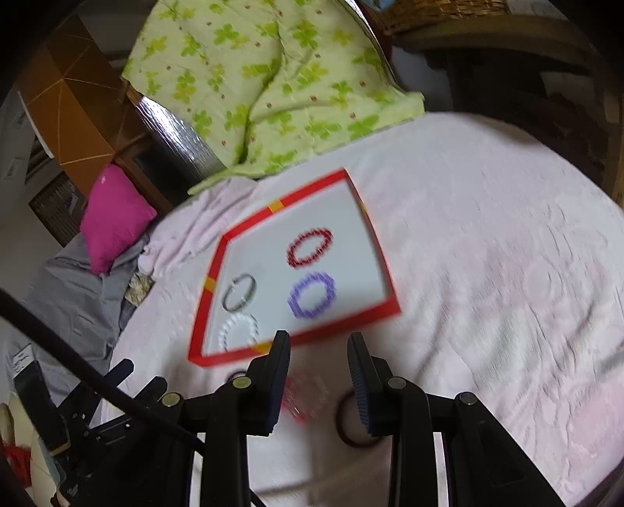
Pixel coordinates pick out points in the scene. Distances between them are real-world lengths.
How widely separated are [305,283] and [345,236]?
81 mm

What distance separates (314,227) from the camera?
0.345 meters

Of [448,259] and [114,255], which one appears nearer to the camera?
[448,259]

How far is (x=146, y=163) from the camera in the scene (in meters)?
0.782

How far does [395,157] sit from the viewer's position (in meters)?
0.394

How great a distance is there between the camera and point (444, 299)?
0.199m

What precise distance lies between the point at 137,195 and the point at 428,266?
0.973 m

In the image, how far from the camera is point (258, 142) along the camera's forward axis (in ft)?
2.442

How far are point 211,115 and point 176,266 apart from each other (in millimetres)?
587

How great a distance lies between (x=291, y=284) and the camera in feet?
0.971

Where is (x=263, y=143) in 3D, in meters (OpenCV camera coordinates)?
(-0.183, -0.456, 0.730)

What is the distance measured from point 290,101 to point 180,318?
71.4 cm

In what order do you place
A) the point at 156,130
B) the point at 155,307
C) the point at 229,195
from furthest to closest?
the point at 156,130 > the point at 229,195 > the point at 155,307

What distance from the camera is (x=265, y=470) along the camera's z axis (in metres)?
0.168

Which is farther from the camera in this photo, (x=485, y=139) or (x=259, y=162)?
(x=259, y=162)

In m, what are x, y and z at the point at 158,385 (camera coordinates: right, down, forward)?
(-0.150, 0.106, 0.175)

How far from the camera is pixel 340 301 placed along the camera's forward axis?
24.8 cm
